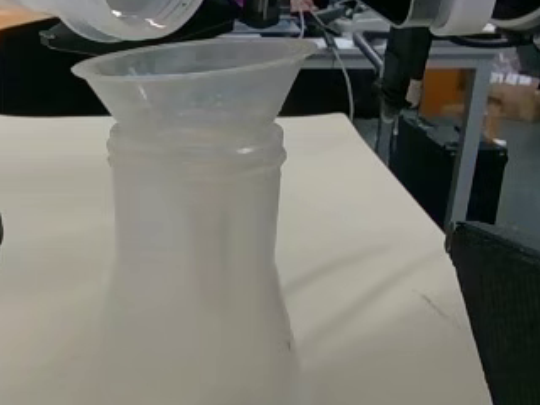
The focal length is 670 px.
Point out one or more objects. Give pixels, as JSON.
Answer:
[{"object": "funnel", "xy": [193, 76]}, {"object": "bottle", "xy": [193, 363]}]

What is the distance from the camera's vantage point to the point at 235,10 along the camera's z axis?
199mm

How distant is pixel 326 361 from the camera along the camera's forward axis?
11.14 inches

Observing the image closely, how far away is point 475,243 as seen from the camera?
98mm

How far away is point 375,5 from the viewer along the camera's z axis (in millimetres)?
213

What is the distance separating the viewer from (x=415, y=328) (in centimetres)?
32.0
